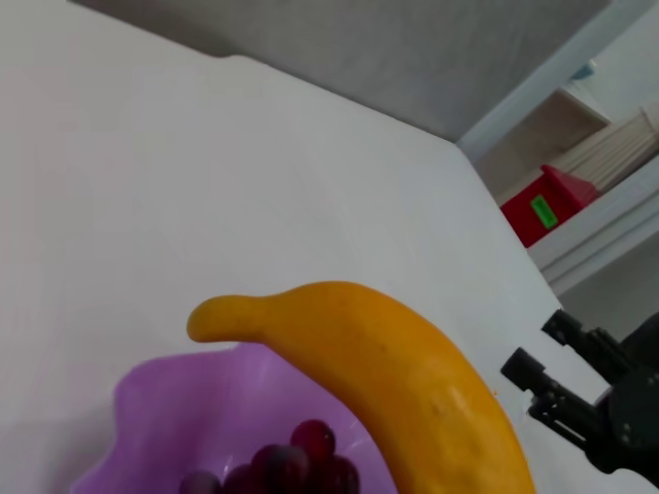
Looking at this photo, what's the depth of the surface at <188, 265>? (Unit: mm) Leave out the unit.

348

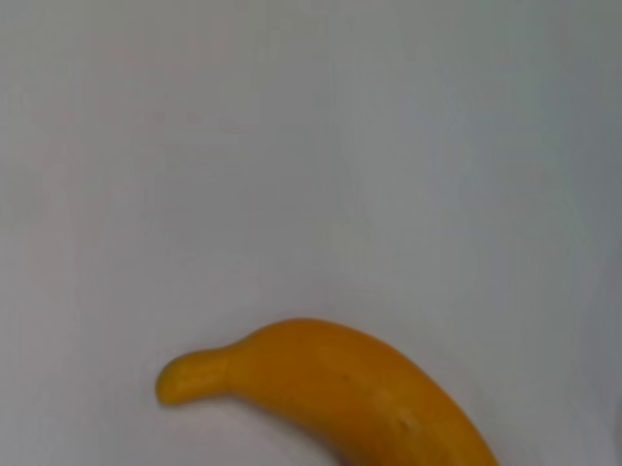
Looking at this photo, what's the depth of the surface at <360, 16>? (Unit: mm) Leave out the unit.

308

